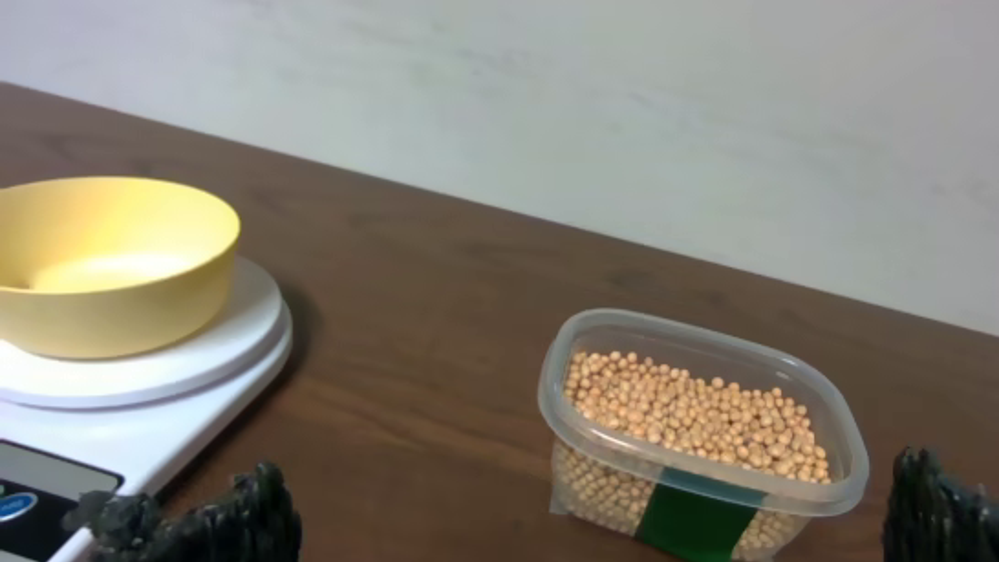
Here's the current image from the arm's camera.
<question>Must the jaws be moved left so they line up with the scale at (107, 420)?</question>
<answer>Yes</answer>
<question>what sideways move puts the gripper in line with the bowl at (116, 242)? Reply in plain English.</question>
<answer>Just about 25.9 centimetres left.</answer>
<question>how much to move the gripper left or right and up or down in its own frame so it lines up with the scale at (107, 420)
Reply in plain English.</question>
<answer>You'd move 21.8 centimetres left and 8.5 centimetres down.</answer>
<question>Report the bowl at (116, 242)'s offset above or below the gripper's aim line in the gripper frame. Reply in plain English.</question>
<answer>Go 2.9 centimetres down.</answer>
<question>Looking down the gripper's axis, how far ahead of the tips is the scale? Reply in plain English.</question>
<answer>It's 15.1 centimetres.</answer>
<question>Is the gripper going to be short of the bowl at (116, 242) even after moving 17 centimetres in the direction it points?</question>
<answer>Yes</answer>
